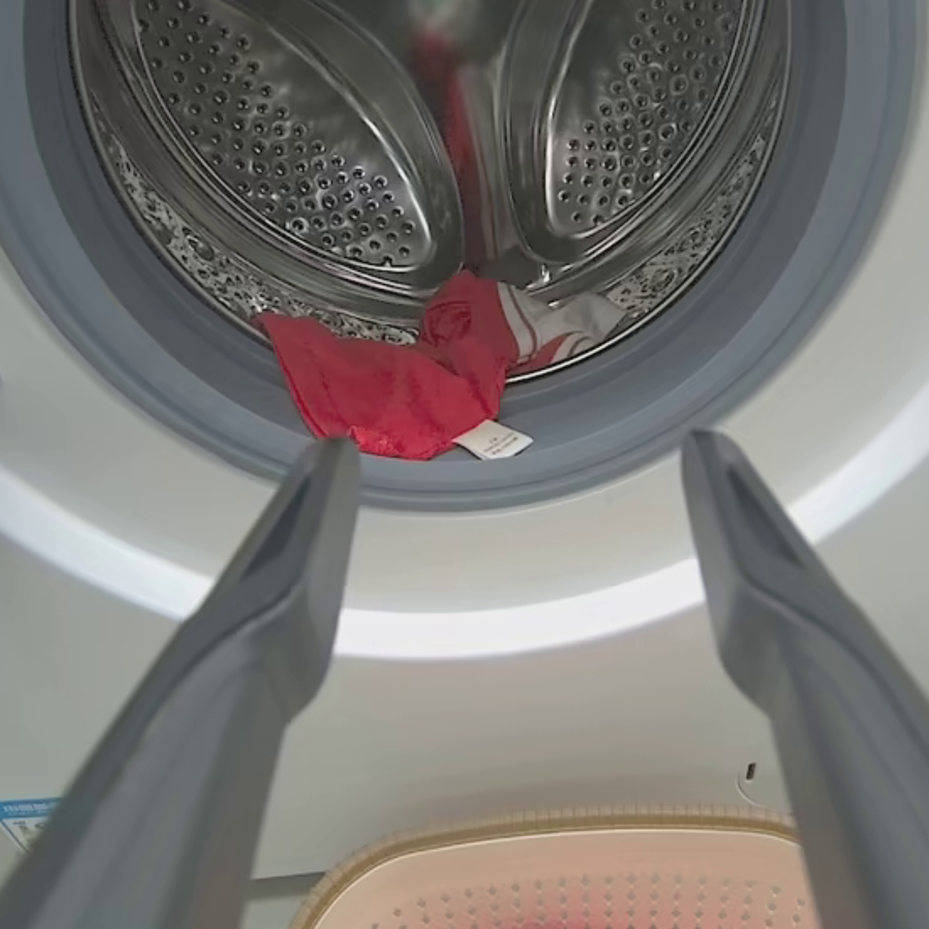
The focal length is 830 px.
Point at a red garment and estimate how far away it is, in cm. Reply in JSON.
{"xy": [391, 394], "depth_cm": 35.0}
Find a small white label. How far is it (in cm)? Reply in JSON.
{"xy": [495, 441], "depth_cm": 36.3}
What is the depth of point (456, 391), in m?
0.349
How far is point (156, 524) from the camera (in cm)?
36.0
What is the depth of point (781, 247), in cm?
32.0
